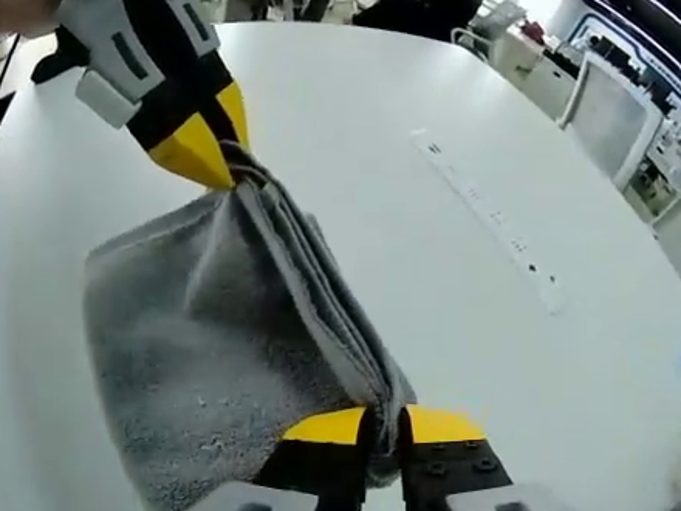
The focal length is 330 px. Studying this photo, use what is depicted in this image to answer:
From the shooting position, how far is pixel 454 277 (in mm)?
283

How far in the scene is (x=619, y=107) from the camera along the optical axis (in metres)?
0.633

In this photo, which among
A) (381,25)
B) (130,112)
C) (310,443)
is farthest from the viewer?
(381,25)

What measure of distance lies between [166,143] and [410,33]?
228.9 centimetres

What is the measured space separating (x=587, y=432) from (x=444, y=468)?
0.929 feet

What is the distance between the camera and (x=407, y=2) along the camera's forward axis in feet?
5.618

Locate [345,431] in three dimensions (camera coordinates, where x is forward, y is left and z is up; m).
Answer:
(0.088, -0.001, -0.053)

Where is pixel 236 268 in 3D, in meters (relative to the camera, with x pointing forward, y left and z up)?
(0.158, 0.052, -0.006)

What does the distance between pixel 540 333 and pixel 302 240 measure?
0.852 ft

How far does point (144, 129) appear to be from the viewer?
117 mm

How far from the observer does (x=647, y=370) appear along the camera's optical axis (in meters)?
0.280

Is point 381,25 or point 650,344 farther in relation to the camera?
point 381,25

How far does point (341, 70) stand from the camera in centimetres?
47.6

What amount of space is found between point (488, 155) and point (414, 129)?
0.408 ft

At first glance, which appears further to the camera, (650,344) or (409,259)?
(650,344)

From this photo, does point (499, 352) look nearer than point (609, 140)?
Yes

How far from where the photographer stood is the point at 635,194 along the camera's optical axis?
2.949 m

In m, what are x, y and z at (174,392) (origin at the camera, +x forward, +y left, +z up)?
(0.136, 0.084, -0.066)

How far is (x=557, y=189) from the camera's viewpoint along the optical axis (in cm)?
45.8

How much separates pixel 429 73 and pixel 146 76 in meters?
0.624

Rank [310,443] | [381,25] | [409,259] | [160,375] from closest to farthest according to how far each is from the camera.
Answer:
[310,443] < [160,375] < [409,259] < [381,25]

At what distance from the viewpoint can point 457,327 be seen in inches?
9.95

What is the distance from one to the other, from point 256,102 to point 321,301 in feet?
1.060
